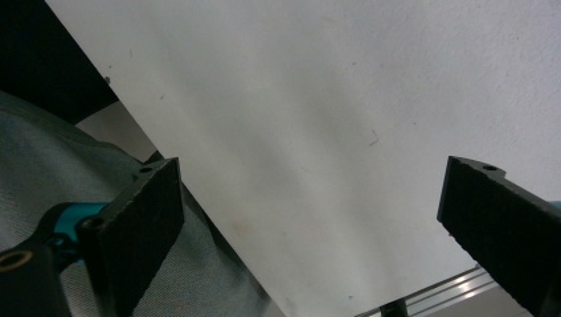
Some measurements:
[request] Less than 7 cm from the camera: is that where the surface at x=335, y=91 is?
A: Yes
B: No
[reply] B
[request] How far from the camera would you say the surface at x=262, y=173 is?
A: 15 cm
B: 6 cm
C: 4 cm
D: 10 cm
[reply] A
[request] the depth at the surface at x=510, y=164?
A: 28 cm
B: 8 cm
C: 15 cm
D: 52 cm
[reply] C
[request] Distance of the surface at x=352, y=58 from the lens?
A: 27 cm
B: 53 cm
C: 13 cm
[reply] C
[request] Report the depth value at the surface at x=387, y=163.
A: 8 cm
B: 27 cm
C: 5 cm
D: 15 cm
[reply] D
